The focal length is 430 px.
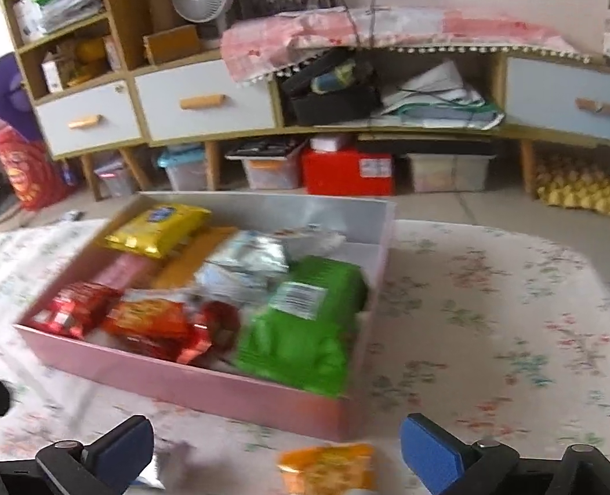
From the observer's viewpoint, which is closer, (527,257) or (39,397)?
(39,397)

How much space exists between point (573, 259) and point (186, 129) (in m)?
0.992

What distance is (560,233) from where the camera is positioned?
0.897m

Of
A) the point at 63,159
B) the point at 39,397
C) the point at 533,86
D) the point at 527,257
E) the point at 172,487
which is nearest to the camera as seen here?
the point at 172,487

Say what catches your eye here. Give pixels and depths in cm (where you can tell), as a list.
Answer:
- orange snack pack (330, 484): 18.9 cm
- small silver-blue packet (153, 475)
- pink box (220, 389): 22.5 cm
- yellow pack (159, 230): 33.9 cm
- green bag (307, 322): 21.1 cm

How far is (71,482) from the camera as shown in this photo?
2.48 inches

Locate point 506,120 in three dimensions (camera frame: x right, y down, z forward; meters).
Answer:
(0.465, -0.308, 0.902)

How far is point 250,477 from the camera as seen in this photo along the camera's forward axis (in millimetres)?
209

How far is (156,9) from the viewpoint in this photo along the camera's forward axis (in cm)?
101.5

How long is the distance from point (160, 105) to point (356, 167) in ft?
1.741

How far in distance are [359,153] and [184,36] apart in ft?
1.757

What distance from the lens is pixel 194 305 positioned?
268mm

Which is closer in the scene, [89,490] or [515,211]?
[89,490]

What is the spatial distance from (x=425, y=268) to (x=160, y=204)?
0.255m

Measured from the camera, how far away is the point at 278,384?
20.9cm

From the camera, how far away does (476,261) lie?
344 millimetres

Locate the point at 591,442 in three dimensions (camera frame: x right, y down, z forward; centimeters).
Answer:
(17.1, 10.5, 19.4)

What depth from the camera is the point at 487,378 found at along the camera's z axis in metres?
0.246
